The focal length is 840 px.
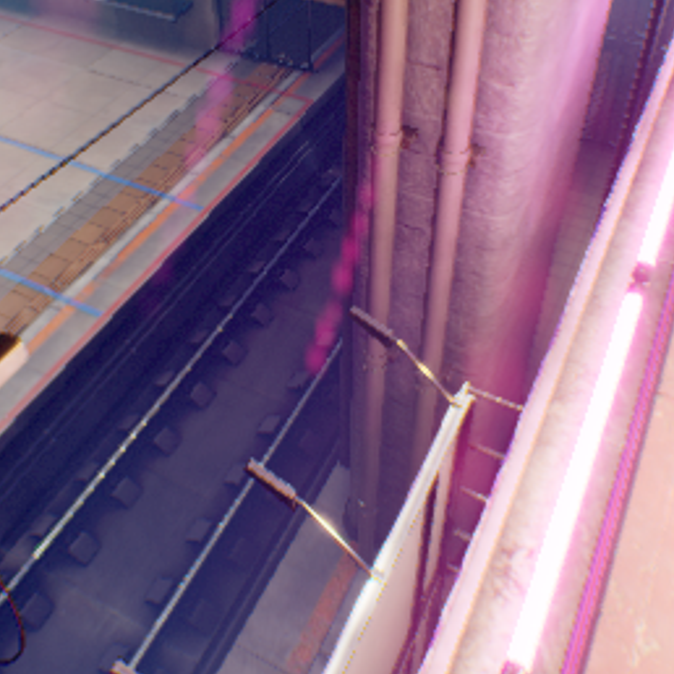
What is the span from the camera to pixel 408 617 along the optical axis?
21.6 ft

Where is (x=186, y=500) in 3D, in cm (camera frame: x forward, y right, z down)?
(1294, -227, 233)

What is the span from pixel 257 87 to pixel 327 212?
3.71 metres

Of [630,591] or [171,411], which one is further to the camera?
[171,411]

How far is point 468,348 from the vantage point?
26.0 ft

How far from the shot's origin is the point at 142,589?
474 inches

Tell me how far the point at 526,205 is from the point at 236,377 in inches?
330

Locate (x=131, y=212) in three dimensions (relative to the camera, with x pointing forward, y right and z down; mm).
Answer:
(15372, -3882, -2382)

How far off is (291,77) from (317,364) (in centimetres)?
763

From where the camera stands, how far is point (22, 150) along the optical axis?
1666 cm

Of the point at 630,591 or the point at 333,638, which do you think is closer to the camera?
the point at 630,591

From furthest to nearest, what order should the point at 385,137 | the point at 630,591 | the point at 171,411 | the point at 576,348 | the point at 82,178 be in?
1. the point at 82,178
2. the point at 171,411
3. the point at 385,137
4. the point at 576,348
5. the point at 630,591

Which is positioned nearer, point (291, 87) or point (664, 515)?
point (664, 515)

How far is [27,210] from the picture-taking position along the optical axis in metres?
15.4

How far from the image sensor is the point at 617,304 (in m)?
5.22

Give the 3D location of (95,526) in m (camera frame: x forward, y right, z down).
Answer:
(12.63, -3.55, 2.66)

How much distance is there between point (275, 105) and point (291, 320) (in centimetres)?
542

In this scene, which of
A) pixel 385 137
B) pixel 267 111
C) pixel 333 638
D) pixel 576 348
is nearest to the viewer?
pixel 576 348

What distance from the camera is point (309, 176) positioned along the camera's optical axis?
18.2 meters

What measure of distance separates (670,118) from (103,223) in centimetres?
1110

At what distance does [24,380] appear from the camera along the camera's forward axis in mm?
12797

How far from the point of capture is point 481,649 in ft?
12.7

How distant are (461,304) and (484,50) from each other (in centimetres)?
252
